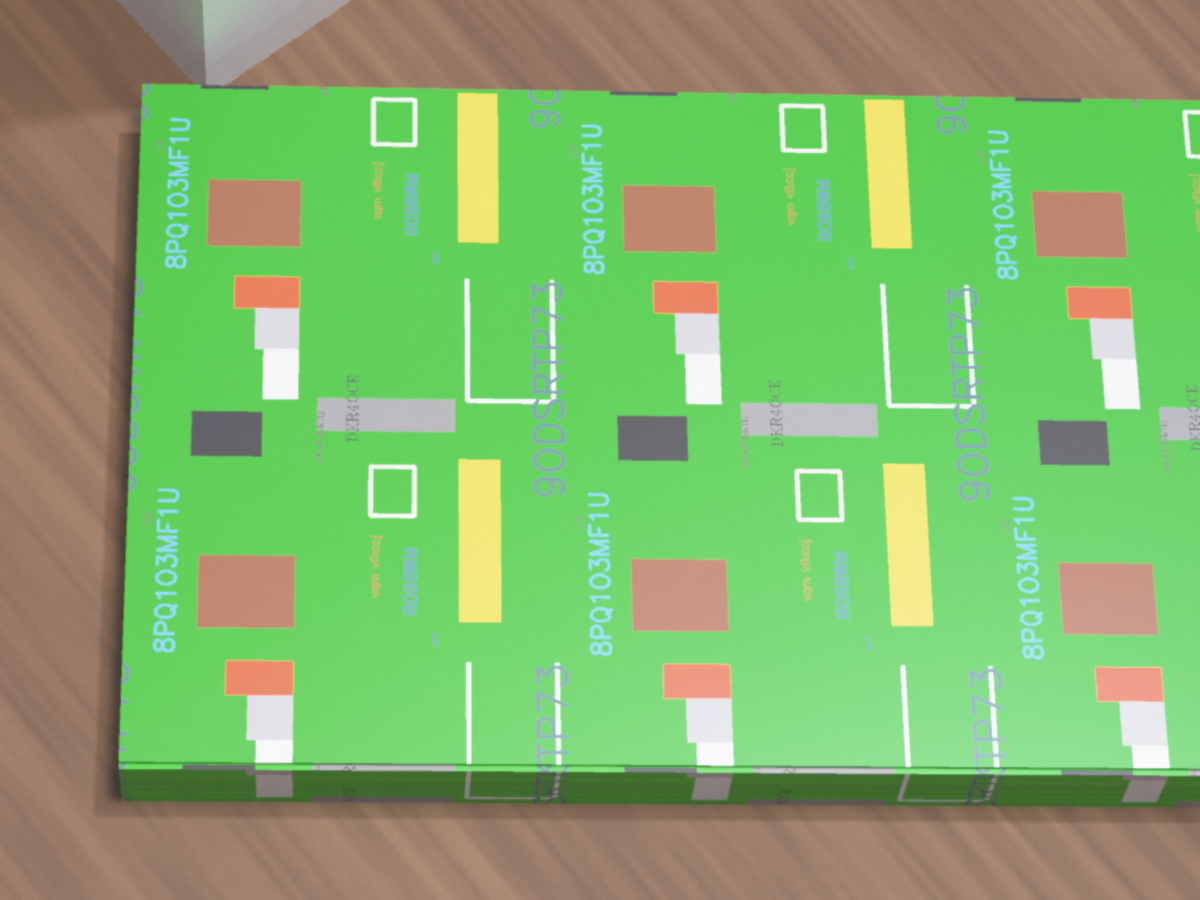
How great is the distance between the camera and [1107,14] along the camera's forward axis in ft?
2.87

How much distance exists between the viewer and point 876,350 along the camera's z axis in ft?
2.69

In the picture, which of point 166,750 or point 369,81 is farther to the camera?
point 369,81

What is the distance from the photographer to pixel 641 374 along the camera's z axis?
2.668 ft

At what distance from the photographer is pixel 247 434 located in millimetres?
803

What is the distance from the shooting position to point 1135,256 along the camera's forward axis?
83.1 cm

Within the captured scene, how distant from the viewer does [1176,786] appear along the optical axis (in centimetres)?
78.9

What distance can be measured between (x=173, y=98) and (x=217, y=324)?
0.05m

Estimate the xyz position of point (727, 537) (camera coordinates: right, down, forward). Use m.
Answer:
(0.024, 0.016, 0.799)

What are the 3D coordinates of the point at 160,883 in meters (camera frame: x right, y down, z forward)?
(-0.080, 0.079, 0.780)

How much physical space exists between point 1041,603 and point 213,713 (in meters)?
0.15

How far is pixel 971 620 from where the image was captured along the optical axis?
79.4 cm

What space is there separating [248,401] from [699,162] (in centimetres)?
10.1

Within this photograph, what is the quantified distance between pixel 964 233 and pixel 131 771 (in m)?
0.19

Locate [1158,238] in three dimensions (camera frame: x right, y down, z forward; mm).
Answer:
(108, -41, 833)

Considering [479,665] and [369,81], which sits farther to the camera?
[369,81]

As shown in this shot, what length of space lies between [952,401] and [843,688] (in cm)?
6.4

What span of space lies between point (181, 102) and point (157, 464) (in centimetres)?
7.8

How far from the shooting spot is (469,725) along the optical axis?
0.78m

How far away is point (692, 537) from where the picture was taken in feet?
2.62
